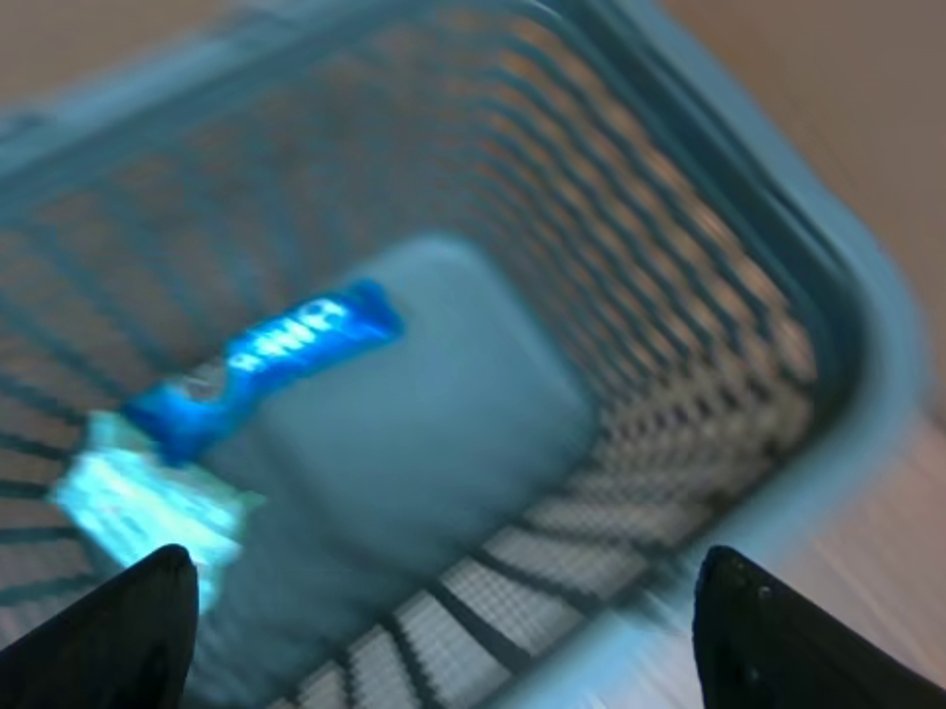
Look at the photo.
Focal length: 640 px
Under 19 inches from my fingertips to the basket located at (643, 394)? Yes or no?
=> Yes.
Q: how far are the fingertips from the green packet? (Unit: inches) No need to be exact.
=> 15 inches.
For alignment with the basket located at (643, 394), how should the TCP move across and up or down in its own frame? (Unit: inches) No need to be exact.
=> Right 5 inches, down 6 inches.
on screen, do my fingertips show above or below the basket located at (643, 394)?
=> Below.
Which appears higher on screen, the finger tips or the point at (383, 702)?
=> The finger tips.
